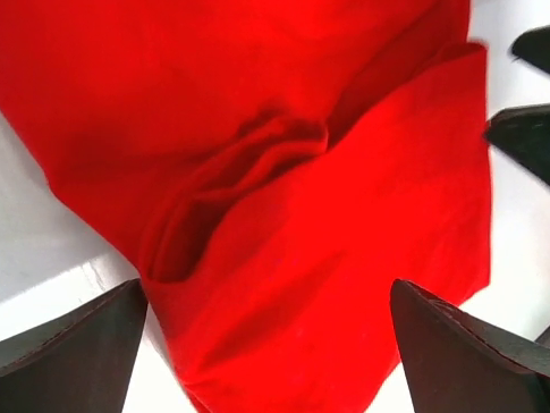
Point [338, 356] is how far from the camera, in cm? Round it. 23 cm
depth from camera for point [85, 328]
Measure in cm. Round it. 10 cm
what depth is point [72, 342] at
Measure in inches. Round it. 4 in
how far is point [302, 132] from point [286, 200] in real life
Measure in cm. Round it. 3 cm
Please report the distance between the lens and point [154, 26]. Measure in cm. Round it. 15 cm
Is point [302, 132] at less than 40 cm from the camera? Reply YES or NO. YES
